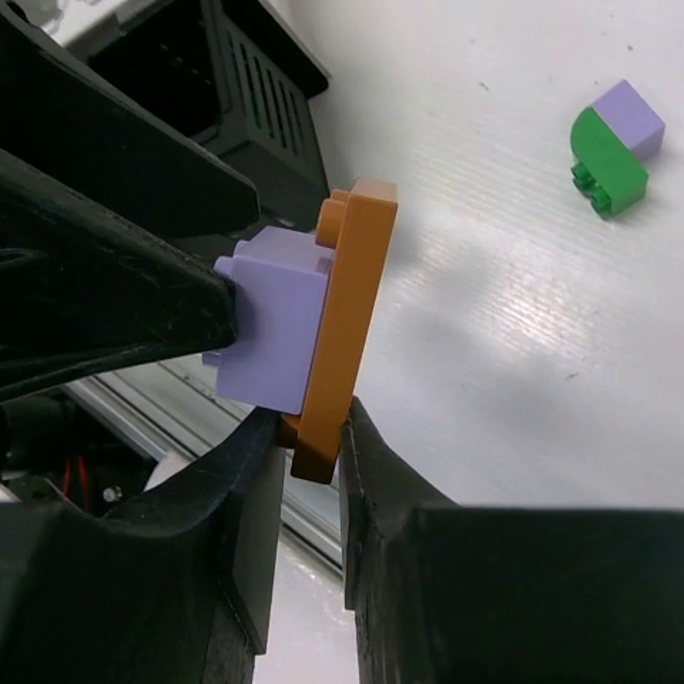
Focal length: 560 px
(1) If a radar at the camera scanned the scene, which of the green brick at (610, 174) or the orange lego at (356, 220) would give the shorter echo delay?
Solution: the orange lego
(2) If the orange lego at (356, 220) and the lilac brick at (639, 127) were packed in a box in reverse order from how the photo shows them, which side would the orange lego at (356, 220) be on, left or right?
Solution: right
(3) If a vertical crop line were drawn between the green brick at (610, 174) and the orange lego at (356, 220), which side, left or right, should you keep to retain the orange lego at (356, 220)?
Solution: left
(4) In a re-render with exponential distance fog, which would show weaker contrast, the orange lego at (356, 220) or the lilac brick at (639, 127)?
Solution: the lilac brick
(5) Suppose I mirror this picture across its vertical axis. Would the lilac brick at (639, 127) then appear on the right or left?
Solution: left
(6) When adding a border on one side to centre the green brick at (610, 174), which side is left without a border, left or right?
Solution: left
